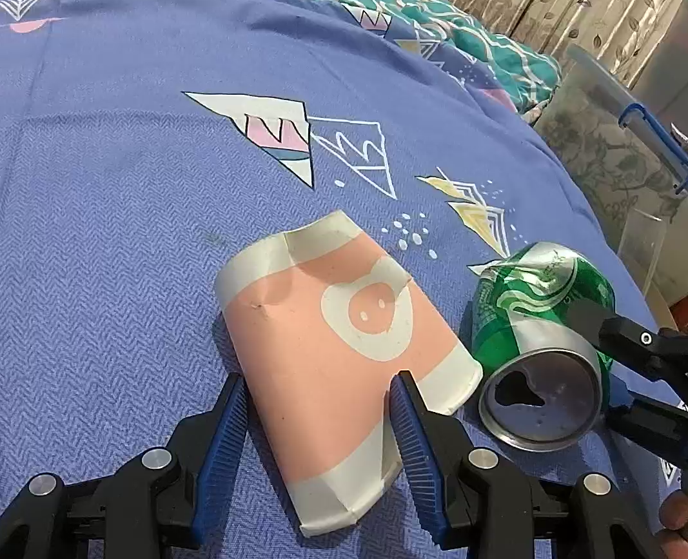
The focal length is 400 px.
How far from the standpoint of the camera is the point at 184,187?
0.559 feet

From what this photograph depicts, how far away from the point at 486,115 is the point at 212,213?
0.441 metres

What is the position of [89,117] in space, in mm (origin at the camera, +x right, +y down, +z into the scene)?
(-137, -90, 171)

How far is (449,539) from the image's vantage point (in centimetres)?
6.1

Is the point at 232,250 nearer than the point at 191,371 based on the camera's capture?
No

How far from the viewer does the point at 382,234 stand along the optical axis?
0.689 ft

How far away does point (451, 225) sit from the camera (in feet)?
0.818

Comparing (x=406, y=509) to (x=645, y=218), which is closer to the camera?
(x=406, y=509)

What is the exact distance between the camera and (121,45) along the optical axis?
0.759 ft

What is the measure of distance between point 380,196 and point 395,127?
4.41 inches

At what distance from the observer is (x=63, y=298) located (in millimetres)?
113

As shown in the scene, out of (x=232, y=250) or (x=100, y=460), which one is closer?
(x=100, y=460)

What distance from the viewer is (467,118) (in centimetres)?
42.3

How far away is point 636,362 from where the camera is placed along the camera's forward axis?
0.437 feet

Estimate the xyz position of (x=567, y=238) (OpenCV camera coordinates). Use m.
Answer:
(0.220, -0.042, 0.344)

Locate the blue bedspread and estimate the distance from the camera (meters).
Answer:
(39, 244), 0.119 meters

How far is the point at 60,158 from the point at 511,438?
24.7cm

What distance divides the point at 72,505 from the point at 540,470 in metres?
0.189

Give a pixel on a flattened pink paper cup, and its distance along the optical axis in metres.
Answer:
(329,347), 0.111 metres
